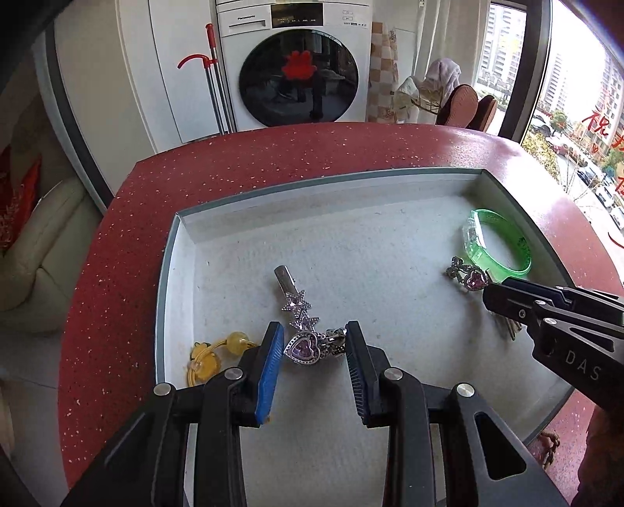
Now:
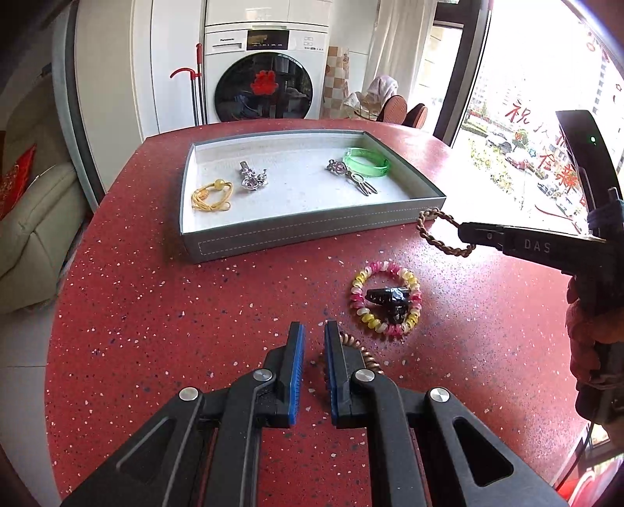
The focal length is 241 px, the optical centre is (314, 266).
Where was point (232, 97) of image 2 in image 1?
[260, 83]
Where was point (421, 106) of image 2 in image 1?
[491, 99]
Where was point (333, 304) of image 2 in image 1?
out of view
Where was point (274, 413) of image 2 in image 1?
on the gripper
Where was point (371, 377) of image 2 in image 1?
on the gripper
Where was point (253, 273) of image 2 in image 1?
out of view
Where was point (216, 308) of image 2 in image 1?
out of view
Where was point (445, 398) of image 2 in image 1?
on the gripper
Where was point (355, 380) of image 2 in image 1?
on the gripper
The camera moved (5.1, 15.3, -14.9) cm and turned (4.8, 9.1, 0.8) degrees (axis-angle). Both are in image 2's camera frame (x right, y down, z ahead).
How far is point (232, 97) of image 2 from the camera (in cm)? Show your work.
In image 1: (260, 83)
Lens distortion: too large to triangulate
Estimated depth ≈ 90.2 cm
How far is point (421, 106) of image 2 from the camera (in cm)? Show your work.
In image 1: (491, 99)
Lens distortion: too large to triangulate
Estimated depth ≈ 78.8 cm
